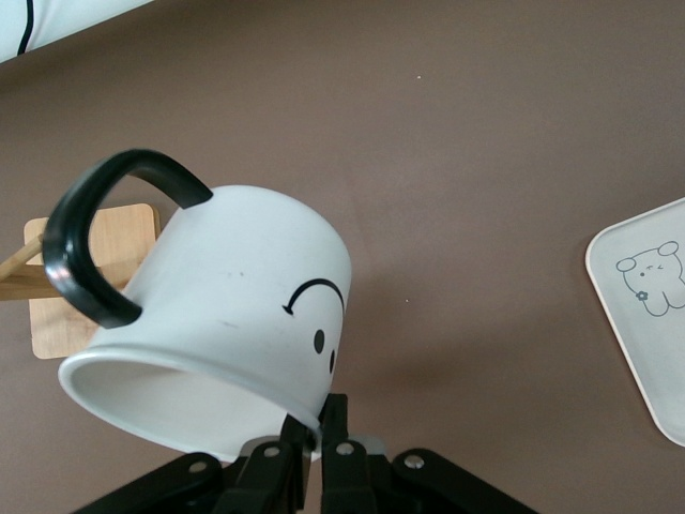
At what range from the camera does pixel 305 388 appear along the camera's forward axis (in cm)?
12.6

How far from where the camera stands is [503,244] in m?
0.417

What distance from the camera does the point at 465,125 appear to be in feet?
1.399

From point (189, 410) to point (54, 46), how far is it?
0.538m

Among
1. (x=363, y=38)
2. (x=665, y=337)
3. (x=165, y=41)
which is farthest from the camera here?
(x=165, y=41)

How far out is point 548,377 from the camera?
0.407 m

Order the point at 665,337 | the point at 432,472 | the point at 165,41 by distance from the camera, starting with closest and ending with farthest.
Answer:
the point at 432,472, the point at 665,337, the point at 165,41

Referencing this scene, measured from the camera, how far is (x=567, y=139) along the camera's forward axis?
0.413 meters

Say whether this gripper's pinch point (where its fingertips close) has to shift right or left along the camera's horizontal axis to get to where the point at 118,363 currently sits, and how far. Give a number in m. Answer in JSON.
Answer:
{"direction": "left", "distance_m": 0.069}

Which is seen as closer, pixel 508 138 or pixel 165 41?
pixel 508 138

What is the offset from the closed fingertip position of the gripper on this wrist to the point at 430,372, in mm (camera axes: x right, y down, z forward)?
(97, 50, 257)

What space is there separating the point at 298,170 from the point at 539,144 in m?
0.250

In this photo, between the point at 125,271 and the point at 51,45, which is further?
the point at 51,45

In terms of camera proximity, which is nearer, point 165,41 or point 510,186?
point 510,186

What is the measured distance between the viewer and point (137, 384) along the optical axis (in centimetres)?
15.4

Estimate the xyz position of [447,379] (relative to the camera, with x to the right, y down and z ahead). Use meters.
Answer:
(0.103, 0.119, 0.419)

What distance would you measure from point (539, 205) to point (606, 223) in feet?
0.214

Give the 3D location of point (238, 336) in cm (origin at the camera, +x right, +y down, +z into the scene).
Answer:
(-3.0, 2.1, 11.4)

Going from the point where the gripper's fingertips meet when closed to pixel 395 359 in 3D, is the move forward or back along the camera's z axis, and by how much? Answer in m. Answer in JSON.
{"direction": "forward", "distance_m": 0.262}

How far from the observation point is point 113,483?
461 mm

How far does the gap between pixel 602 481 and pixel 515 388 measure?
0.117 meters

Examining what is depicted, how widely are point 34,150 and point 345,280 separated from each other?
0.516 m

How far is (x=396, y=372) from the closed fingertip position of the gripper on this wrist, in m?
0.274

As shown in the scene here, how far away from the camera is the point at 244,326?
116 millimetres

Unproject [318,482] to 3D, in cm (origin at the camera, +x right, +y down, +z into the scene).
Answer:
(-2.5, 20.3, 38.0)

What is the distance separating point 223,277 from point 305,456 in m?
0.067

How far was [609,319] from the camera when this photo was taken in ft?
1.307
